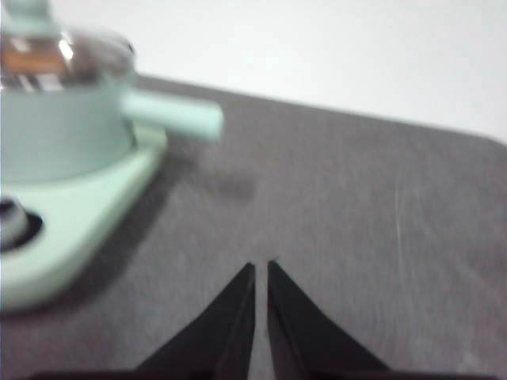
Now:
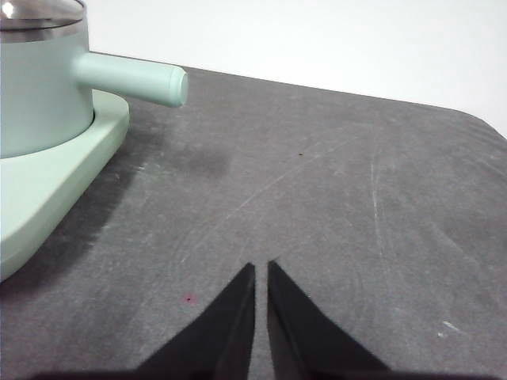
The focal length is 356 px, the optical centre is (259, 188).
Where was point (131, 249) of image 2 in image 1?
[164, 270]
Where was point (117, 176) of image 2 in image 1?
[152, 198]
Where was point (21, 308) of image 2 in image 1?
[65, 322]
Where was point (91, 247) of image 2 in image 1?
[127, 267]
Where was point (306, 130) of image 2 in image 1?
[332, 154]
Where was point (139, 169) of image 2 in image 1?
[172, 192]
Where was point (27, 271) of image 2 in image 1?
[71, 287]
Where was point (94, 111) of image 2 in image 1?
[134, 137]
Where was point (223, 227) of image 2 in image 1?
[249, 251]
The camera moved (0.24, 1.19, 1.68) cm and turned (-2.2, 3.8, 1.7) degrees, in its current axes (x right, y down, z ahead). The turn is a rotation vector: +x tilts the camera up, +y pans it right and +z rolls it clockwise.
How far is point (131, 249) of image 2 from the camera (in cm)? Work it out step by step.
In image 1: (164, 270)
Lens distortion: small
Corrected for the turn = (164, 270) rotated by (2.2, -3.8, -1.7) degrees = (141, 260)
Shift in y = 260 − 249 = 11 px
Pixels from centre = 260 − 188 = 72 px
Depth = (focal length × move down − pixels from centre × move ahead) ÷ shift = (356 × 1.19 − 72 × 1.68) ÷ 11 = (423.64 − 120.96) ÷ 11 = 302.68 ÷ 11 = 27.5 cm
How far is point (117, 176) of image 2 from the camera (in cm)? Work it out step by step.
In image 1: (152, 198)
Lens distortion: small
Corrected for the turn = (152, 198) rotated by (2.2, -3.8, -1.7) degrees = (126, 188)
Shift in y = 188 − 176 = 12 px
Pixels from centre = 188 − 188 = 0 px
Depth = (focal length × move down − pixels from centre × move ahead) ÷ shift = (356 × 1.19 − 0 × 1.68) ÷ 12 = (423.64 − 0) ÷ 12 = 423.64 ÷ 12 = 35.3 cm
